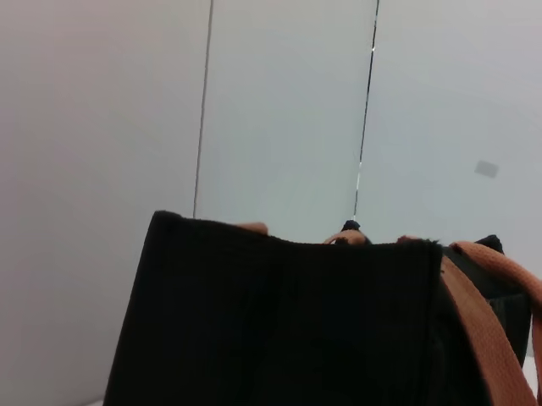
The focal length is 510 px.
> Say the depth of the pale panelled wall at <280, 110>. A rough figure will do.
67 cm.
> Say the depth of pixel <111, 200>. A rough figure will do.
47 cm.
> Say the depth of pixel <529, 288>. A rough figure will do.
29 cm.
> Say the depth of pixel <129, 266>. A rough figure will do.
50 cm.
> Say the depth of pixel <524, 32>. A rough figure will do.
76 cm.
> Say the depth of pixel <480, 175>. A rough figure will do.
79 cm.
